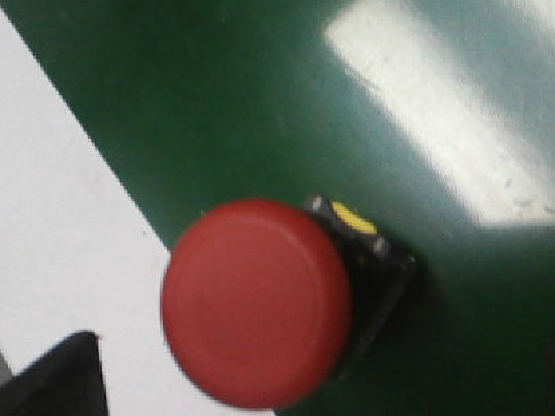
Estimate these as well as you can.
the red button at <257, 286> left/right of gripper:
left
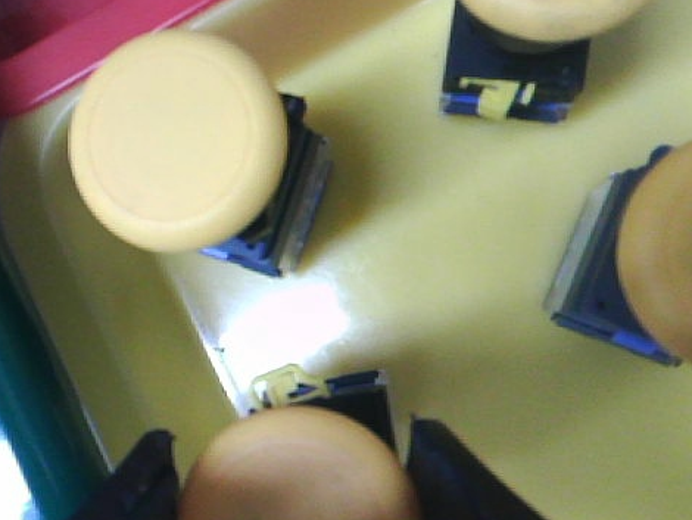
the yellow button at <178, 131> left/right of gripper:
left
